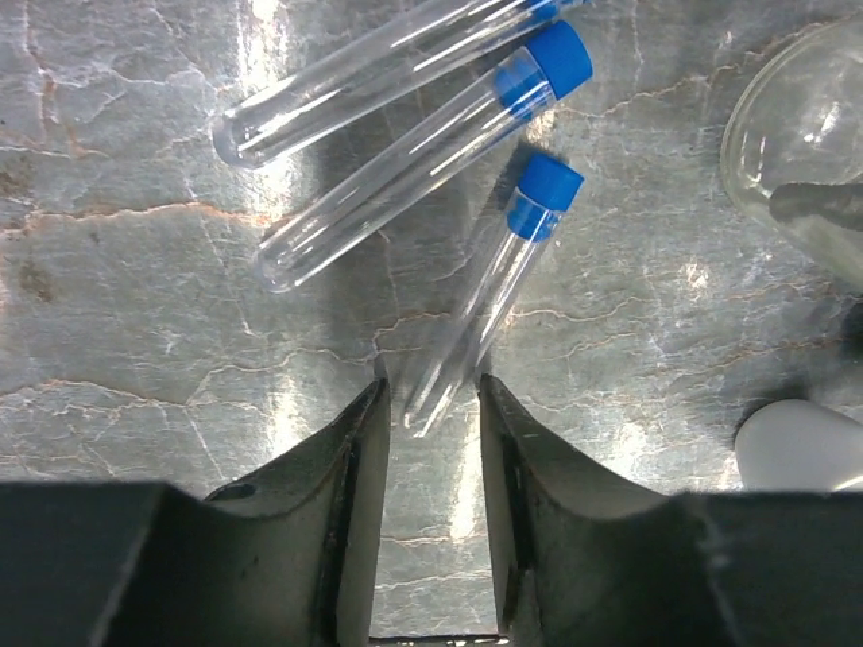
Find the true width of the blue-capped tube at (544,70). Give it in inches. To fit around the blue-capped tube at (544,70), the fingers should spread 0.5 inches.
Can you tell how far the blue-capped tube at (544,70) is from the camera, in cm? The z-distance from the camera to the blue-capped tube at (544,70) is 10.2 centimeters.
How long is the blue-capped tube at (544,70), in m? The longest side of the blue-capped tube at (544,70) is approximately 0.088 meters.
